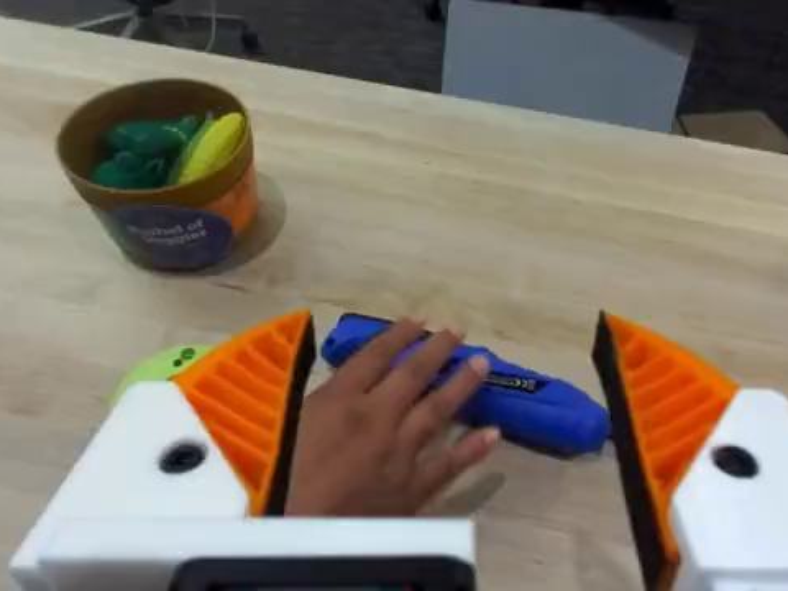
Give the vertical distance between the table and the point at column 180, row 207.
89 mm

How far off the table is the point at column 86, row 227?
0 mm

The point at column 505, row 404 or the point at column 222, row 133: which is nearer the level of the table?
the point at column 505, row 404

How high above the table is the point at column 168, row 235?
59 mm

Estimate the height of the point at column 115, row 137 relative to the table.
80 mm

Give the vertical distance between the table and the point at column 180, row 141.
82 mm

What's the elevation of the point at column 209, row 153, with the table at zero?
95 mm

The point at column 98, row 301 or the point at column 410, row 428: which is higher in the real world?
the point at column 410, row 428

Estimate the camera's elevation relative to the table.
483 mm

